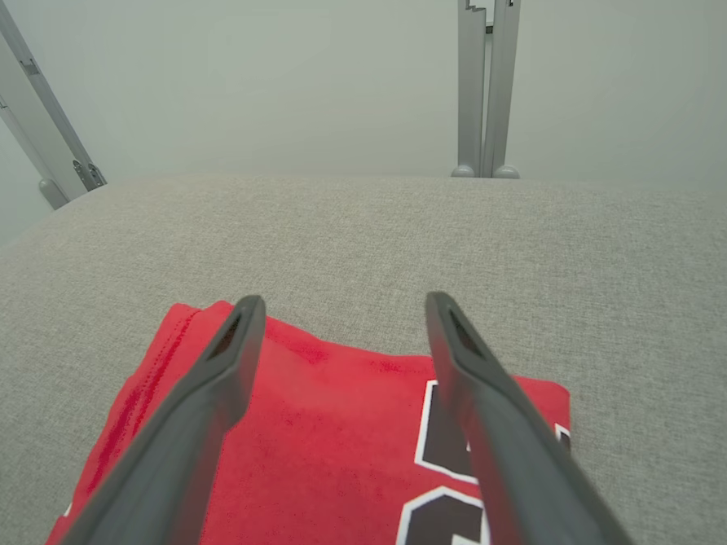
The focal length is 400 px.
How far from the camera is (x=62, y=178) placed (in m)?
1.02

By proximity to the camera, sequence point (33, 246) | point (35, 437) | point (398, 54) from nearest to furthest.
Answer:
1. point (35, 437)
2. point (33, 246)
3. point (398, 54)

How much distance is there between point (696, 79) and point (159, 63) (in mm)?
881

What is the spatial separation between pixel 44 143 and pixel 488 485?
129.6 cm

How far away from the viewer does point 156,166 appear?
96.3 cm

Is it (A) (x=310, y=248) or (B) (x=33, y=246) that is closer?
(A) (x=310, y=248)

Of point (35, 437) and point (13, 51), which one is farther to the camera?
point (13, 51)

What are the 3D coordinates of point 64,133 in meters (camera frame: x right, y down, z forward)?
(-0.786, -0.369, 0.983)

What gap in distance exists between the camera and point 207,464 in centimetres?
6.9

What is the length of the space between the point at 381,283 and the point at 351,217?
101mm

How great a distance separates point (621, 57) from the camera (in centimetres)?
53.4

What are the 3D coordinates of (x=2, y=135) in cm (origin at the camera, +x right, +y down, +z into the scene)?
(-86.3, -33.0, 87.1)

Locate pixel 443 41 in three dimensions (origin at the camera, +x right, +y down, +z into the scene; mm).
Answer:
(115, -335, 589)

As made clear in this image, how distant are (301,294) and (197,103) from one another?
2.278 feet

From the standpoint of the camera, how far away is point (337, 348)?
220 millimetres

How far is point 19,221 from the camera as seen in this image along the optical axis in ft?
3.01

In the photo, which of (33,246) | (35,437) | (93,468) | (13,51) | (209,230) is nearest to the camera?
(93,468)

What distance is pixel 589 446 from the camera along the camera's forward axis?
0.616ft

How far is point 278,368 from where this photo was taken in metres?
0.19

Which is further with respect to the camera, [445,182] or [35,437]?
[445,182]

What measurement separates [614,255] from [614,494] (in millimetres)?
165

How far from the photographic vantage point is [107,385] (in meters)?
0.25

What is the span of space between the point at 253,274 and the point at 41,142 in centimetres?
104.5
